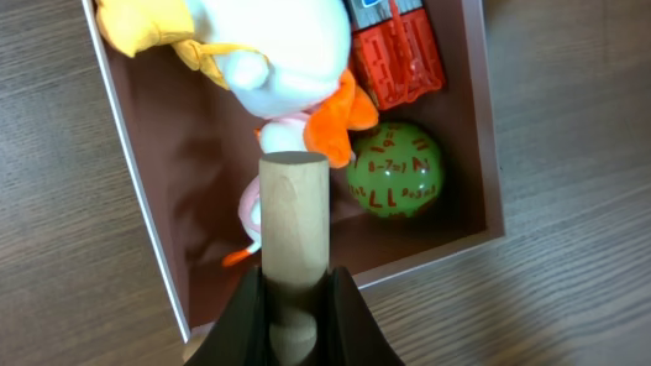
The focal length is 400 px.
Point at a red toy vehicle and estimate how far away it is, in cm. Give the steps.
Pixel: (395, 55)
Endpoints: (353, 36), (423, 8)
Apparent size = sqrt((423 - 353)^2 + (36 - 8)^2) = 75 px
Actual size: about 4.4 cm
Depth = focal length * actual size / apparent size = 400 * 4.4 / 75 = 23.5 cm
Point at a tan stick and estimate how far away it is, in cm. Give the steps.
Pixel: (294, 172)
Endpoints: (261, 259), (327, 257)
Apparent size = sqrt((327 - 261)^2 + (259 - 257)^2) = 66 px
Actual size: about 1.4 cm
Depth = focal length * actual size / apparent size = 400 * 1.4 / 66 = 8.5 cm
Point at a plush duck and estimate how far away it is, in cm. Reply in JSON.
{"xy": [247, 15], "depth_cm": 19.2}
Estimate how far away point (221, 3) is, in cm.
19.0
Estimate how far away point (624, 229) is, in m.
0.384
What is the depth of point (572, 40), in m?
0.340
